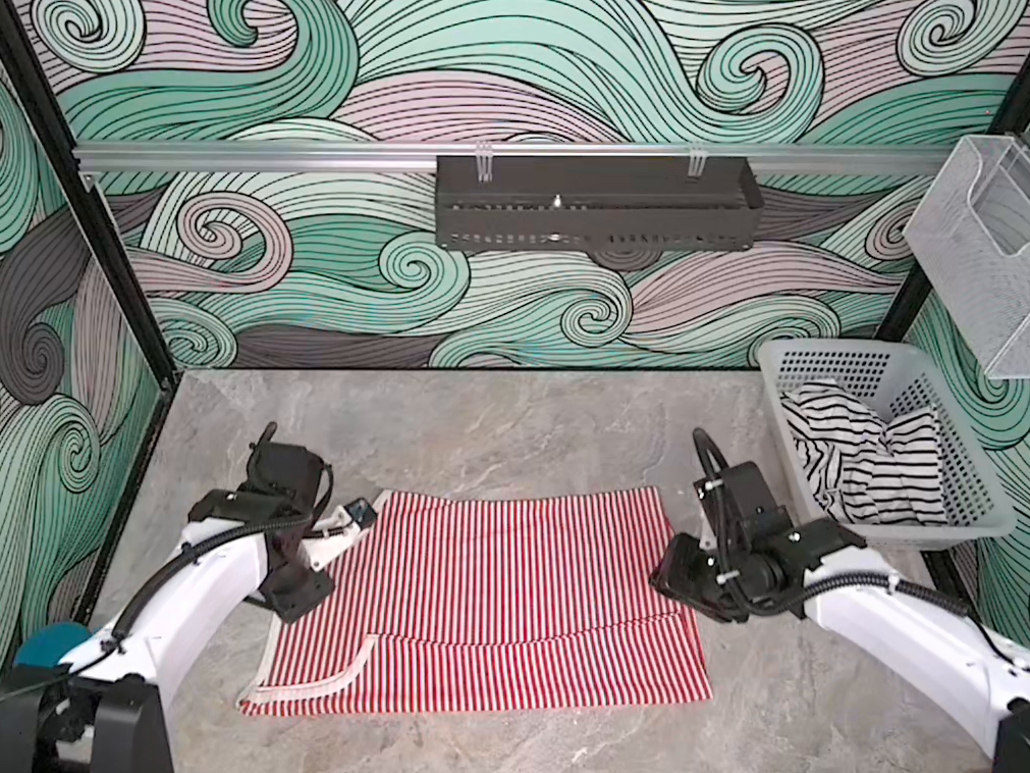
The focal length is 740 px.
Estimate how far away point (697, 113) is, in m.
0.94
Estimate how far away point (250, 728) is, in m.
0.87
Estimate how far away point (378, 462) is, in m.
1.11
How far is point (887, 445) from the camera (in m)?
1.09
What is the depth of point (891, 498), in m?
1.05
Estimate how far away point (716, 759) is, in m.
0.84
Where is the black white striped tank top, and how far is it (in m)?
(864, 466), 1.060 m
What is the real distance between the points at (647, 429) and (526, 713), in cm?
48.6
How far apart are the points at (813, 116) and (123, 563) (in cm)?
108.1
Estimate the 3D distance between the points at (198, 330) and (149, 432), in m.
0.19
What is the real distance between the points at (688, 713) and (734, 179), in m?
0.68
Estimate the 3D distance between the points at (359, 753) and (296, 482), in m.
0.34
